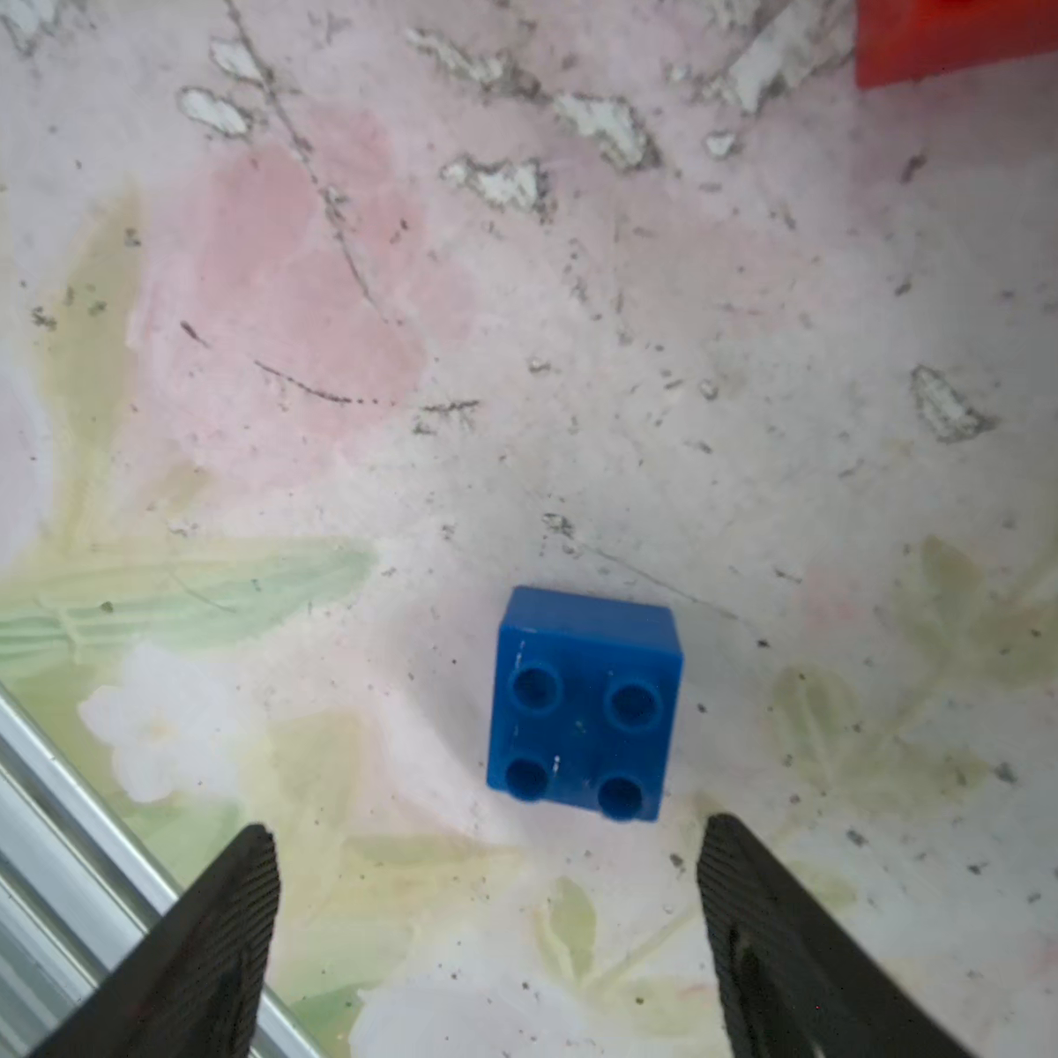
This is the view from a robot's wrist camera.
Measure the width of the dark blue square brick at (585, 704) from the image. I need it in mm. 31 millimeters
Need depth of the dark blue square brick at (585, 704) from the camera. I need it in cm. 10.2 centimeters
